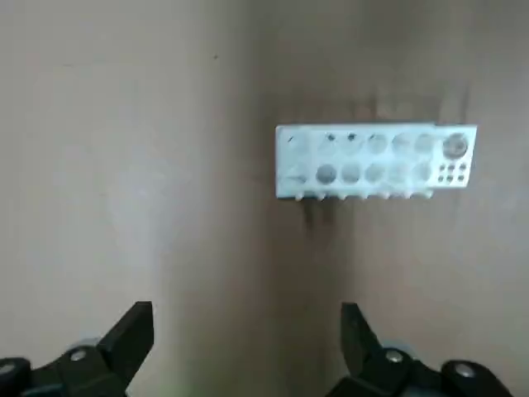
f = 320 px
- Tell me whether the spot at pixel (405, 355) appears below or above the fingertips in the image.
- Below
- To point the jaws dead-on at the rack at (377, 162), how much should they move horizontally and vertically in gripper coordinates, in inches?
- Right by 5.2in / up by 2.7in
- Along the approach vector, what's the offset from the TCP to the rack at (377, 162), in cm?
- 22.3cm
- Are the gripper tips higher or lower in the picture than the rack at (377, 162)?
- Lower
